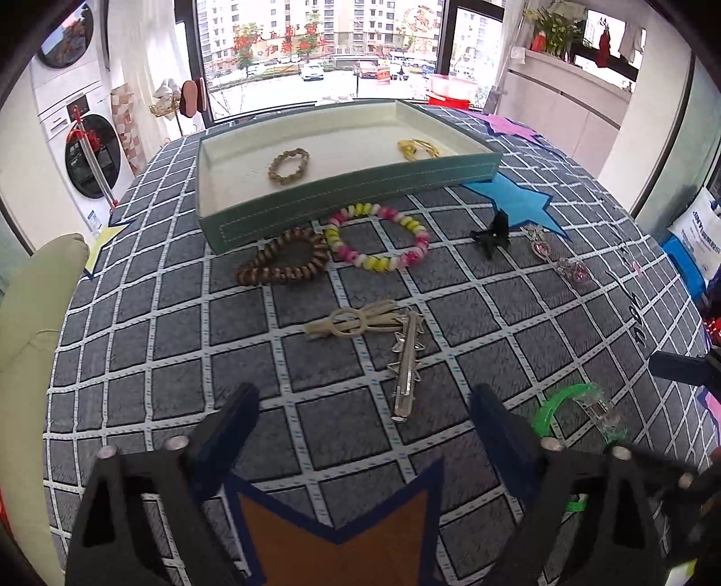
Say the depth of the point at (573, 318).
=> Somewhere near 15.9 cm.
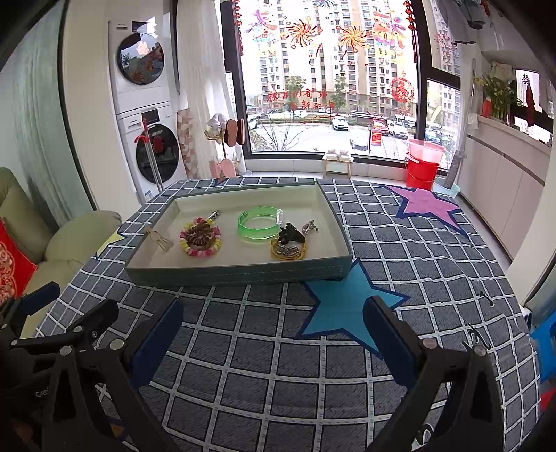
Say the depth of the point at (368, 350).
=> Somewhere near 16.7 cm.
